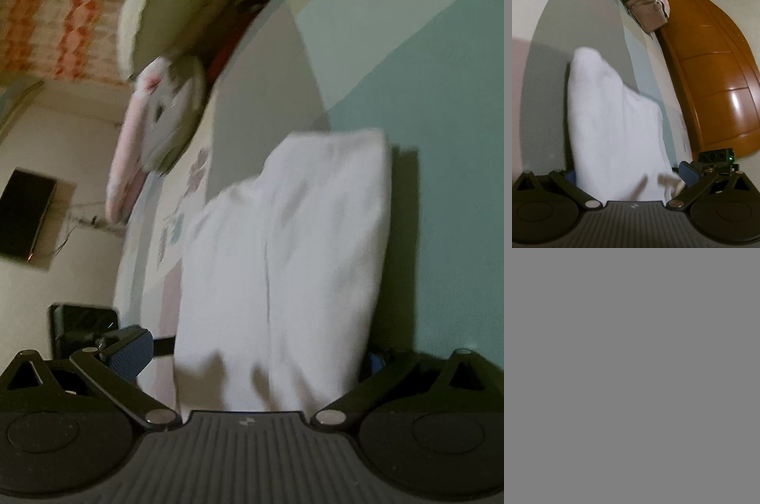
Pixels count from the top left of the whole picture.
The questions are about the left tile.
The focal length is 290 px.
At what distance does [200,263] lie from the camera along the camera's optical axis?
0.869 ft

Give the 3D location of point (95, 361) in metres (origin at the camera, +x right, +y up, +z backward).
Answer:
(-0.048, -0.033, -0.073)

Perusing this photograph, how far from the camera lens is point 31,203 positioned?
1.699 metres

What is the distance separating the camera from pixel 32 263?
5.385ft

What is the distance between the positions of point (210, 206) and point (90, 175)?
7.713 ft

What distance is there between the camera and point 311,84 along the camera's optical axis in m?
0.231

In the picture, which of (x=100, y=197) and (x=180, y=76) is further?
(x=100, y=197)

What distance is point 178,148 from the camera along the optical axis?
0.655 metres

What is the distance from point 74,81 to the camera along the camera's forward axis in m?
2.107

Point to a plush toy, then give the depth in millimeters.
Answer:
(155,128), 680 millimeters

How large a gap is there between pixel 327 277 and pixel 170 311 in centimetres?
34.7

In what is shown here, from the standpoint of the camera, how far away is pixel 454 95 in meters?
0.106

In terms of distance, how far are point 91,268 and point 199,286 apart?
1.993 metres

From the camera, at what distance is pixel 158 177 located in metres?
0.888

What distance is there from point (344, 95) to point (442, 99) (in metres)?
0.089

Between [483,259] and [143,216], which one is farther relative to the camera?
[143,216]

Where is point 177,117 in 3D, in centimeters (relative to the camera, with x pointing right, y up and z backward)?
(-16.7, 30.7, -58.9)

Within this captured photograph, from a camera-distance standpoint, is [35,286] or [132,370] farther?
[35,286]
